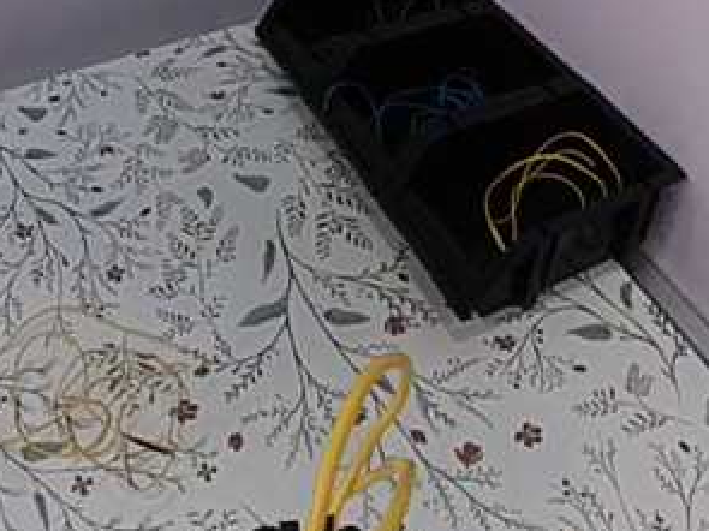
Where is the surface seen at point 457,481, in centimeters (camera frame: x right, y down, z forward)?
(6.2, 12.9, 47.6)

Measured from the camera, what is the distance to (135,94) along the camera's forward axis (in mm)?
708

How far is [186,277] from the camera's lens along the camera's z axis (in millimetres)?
572

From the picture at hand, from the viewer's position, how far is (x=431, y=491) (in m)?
0.471

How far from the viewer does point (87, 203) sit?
61.9 centimetres

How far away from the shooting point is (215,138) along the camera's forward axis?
2.207ft

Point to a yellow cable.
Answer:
[328,464]

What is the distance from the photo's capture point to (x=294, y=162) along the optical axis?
0.654m

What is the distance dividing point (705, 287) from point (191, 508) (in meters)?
0.382

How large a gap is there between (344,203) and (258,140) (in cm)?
10.2

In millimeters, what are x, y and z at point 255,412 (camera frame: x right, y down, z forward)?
(-60, 92, 503)

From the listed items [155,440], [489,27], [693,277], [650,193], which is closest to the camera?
[155,440]

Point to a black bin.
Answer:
(472, 217)

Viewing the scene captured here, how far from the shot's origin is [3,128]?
677 millimetres

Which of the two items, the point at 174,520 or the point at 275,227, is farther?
the point at 275,227

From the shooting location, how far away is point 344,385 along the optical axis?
0.519m

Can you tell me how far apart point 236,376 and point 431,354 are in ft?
0.415

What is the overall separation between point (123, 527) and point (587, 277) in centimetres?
35.6

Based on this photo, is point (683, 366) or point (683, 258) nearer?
point (683, 366)
